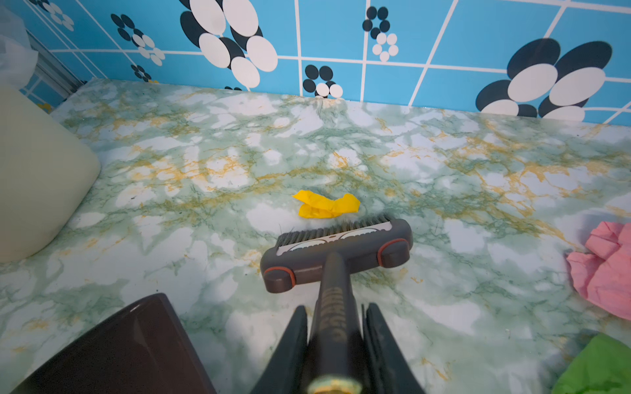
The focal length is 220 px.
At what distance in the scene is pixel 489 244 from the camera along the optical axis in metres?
0.27

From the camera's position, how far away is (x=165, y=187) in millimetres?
340

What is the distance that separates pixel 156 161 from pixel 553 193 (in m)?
0.59

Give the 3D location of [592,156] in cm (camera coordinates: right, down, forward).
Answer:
(37.5, -4.7, 31.8)

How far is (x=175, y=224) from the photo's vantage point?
0.31 meters

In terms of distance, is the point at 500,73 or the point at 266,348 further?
the point at 500,73

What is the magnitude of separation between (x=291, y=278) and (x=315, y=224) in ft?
0.45

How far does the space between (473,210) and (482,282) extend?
0.277 ft

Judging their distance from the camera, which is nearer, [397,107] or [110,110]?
[397,107]

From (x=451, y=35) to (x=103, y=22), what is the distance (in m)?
0.59

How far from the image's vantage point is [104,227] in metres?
0.31

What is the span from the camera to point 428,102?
1.259 ft

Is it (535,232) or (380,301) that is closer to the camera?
(380,301)

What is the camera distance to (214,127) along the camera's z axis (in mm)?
400

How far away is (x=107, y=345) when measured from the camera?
18.1 cm

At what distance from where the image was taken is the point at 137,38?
408 mm

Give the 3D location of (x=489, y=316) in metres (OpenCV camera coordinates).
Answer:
(0.162, 0.122, 0.229)
